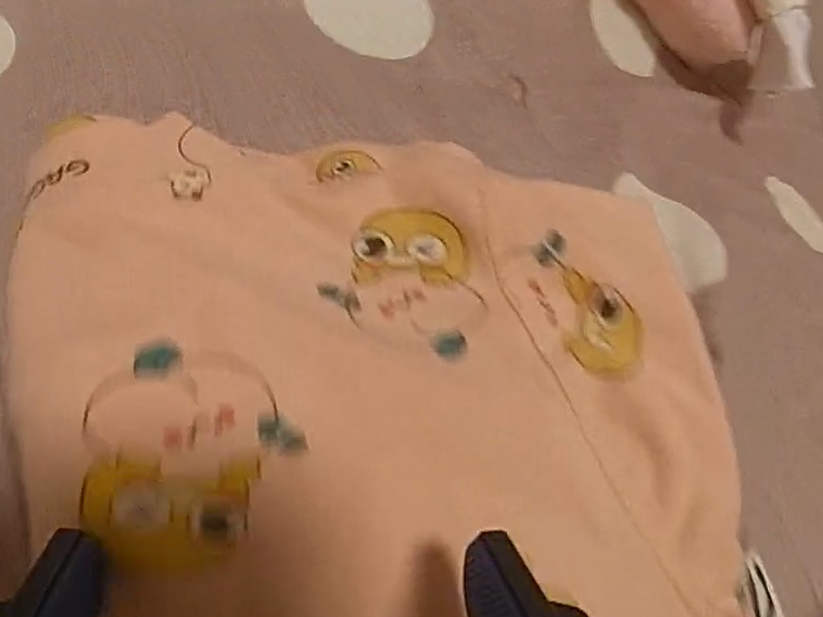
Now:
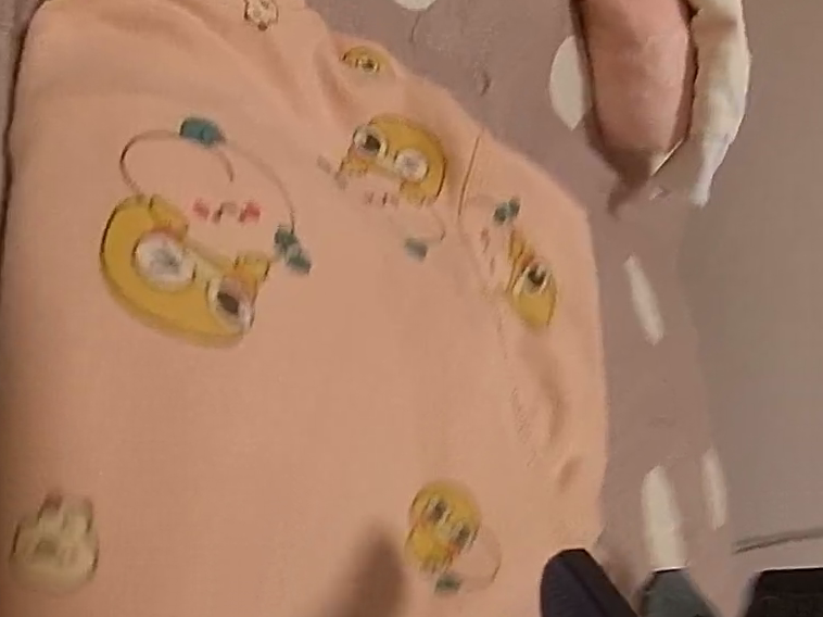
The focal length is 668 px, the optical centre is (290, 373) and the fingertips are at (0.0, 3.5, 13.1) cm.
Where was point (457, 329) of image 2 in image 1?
[514, 420]
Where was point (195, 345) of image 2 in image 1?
[189, 576]
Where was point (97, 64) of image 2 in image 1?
[46, 331]
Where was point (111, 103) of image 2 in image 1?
[66, 366]
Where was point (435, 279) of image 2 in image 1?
[479, 371]
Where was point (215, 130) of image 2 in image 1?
[170, 349]
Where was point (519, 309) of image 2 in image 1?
[589, 360]
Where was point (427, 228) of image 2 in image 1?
[464, 310]
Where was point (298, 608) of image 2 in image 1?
out of view
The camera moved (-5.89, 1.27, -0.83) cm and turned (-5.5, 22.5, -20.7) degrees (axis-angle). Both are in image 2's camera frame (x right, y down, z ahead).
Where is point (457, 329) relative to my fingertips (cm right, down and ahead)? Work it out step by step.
Same point in image 1: (514, 420)
Lens distortion: small
Corrected for the turn = (514, 420) rotated by (5.5, -22.5, 20.7) degrees = (231, 382)
Disparity in x = 231 − 457 = -226 px
Pixels from centre = 231 − 290 = -59 px
Depth = (focal length × move right − pixels from centre × move ahead) / disparity = (668 × (-5.89) − (-59) × (-0.83)) / (-226) = (-3934.52 − 48.97) / (-226) = -3983.49 / (-226) = 17.6 cm
Right of the camera = (x − centre x) × depth / focal length = (457 − 290) × 17.6 / 668 = 4.4 cm
Down from the camera = (y − centre y) × depth / focal length = (329 − 373) × 17.6 / 668 = -1.2 cm
From the fingertips = (right, down, depth) − fingertips = (4.4, -1.2, 17.6) − (0.0, 3.5, 13.1) = (4.4, -4.7, 4.5) cm
Between the fingers? no
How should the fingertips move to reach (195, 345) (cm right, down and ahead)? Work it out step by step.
Same point in image 1: (189, 576)
Lens distortion: small
Corrected for the turn = (189, 576) rotated by (5.5, -22.5, 20.7) degrees = (-170, 429)
Disparity in x = -170 − 195 = -365 px
Pixels from centre = -170 − 290 = -460 px
Depth = (focal length × move right − pixels from centre × move ahead) / disparity = (668 × (-5.89) − (-460) × (-0.83)) / (-365) = (-3934.52 − 381.8) / (-365) = -4316.32 / (-365) = 11.8 cm
Right of the camera = (x − centre x) × depth / focal length = (195 − 290) × 11.8 / 668 = -1.7 cm
Down from the camera = (y − centre y) × depth / focal length = (345 − 373) × 11.8 / 668 = -0.5 cm
From the fingertips = (right, down, depth) − fingertips = (-1.7, -0.5, 11.8) − (0.0, 3.5, 13.1) = (-1.7, -4.0, -1.3) cm
Between the fingers? no
